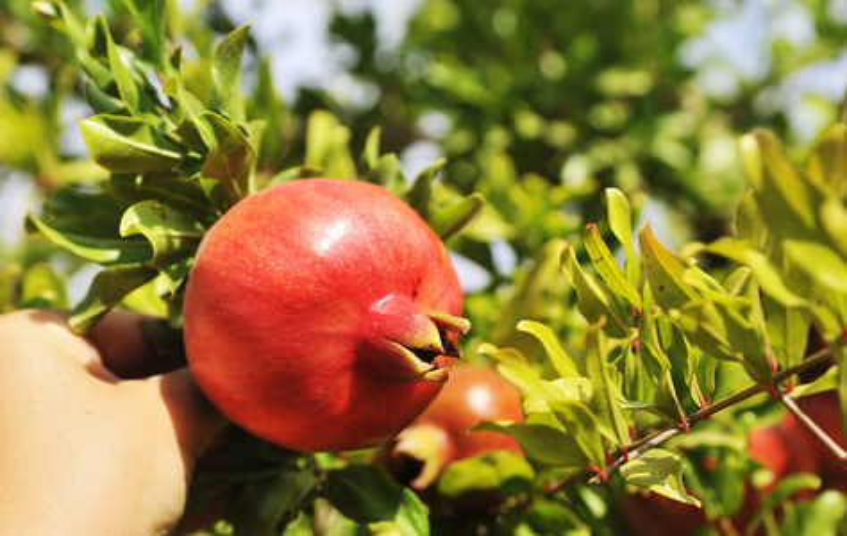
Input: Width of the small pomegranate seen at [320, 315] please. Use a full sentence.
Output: The width across the small pomegranate seen at [320, 315] works out to 8.3cm.
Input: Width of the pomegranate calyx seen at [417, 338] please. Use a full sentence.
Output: The width across the pomegranate calyx seen at [417, 338] works out to 2.3cm.
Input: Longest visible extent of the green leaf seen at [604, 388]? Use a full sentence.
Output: A ruler laid along the green leaf seen at [604, 388] would read about 3.3cm.
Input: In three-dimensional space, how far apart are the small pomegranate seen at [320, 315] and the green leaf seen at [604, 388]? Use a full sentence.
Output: distance from the small pomegranate seen at [320, 315] to the green leaf seen at [604, 388] is roughly 8.7cm
